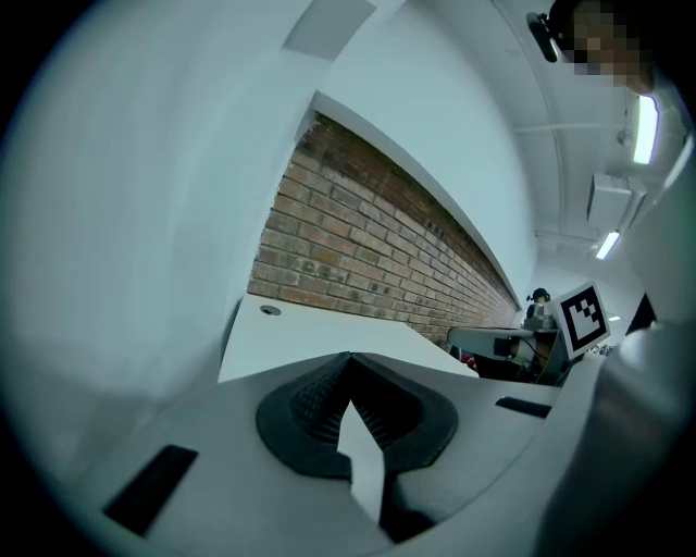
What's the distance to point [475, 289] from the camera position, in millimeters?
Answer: Approximately 1328 millimeters
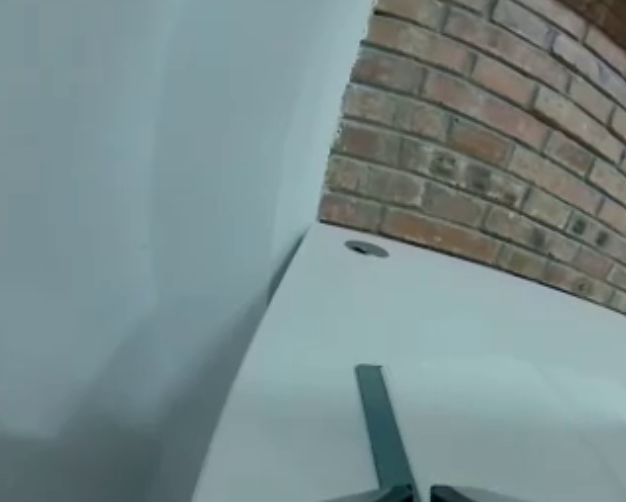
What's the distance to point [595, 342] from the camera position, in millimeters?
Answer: Approximately 303 millimeters
